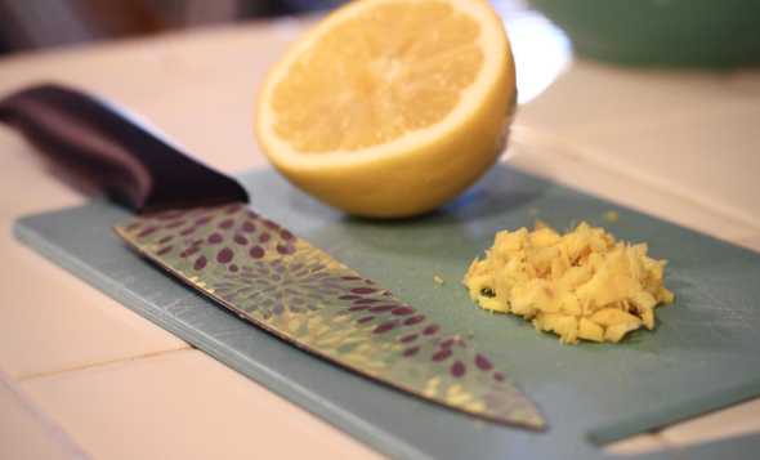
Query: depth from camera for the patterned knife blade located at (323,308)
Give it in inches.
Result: That's 15.2 inches.
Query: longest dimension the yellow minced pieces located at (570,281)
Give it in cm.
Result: I'd guess 5.2 centimeters.
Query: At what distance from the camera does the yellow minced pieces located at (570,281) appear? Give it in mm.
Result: Maybe 378 millimeters.
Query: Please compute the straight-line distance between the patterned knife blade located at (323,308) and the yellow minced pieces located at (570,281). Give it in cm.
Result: It's about 6.3 centimeters.
